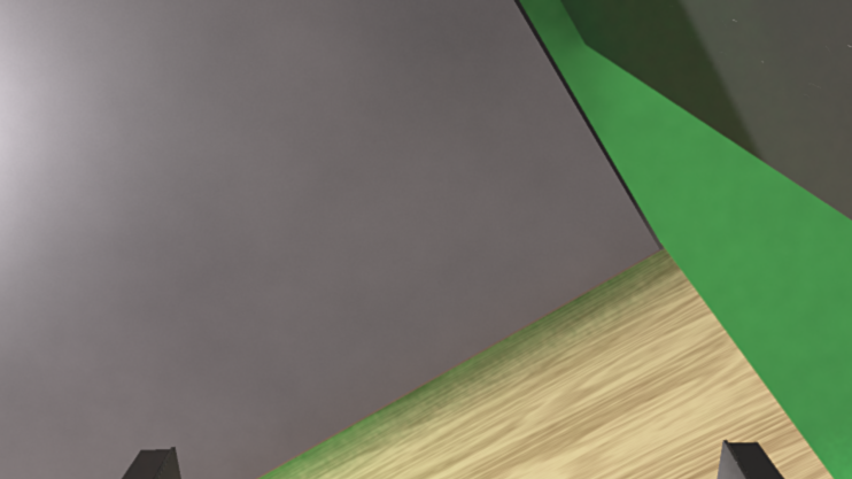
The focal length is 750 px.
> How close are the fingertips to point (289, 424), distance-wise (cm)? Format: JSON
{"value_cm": 26.3}
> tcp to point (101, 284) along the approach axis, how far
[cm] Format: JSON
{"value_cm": 21.3}
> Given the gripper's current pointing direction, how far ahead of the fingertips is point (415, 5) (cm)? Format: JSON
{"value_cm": 21.1}
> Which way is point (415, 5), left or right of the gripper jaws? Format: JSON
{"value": "left"}
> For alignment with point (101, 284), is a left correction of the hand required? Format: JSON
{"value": true}
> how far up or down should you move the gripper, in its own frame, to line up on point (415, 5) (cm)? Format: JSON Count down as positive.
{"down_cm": -6.5}
